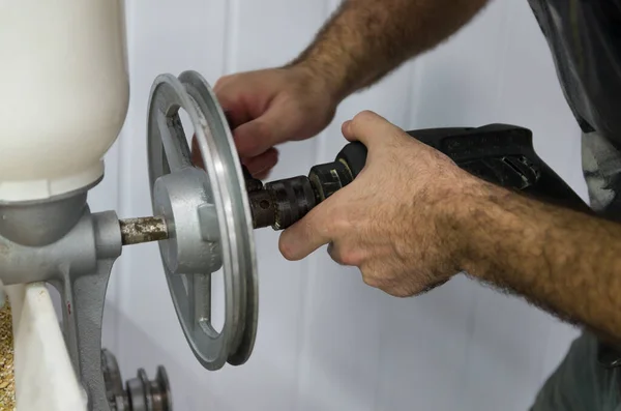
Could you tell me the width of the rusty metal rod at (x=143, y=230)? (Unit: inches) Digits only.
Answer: 0.7
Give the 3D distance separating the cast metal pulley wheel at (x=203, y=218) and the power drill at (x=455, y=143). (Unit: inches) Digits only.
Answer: 9.7
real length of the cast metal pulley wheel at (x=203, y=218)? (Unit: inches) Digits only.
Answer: 8.0
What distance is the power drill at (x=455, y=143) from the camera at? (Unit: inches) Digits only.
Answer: 35.9
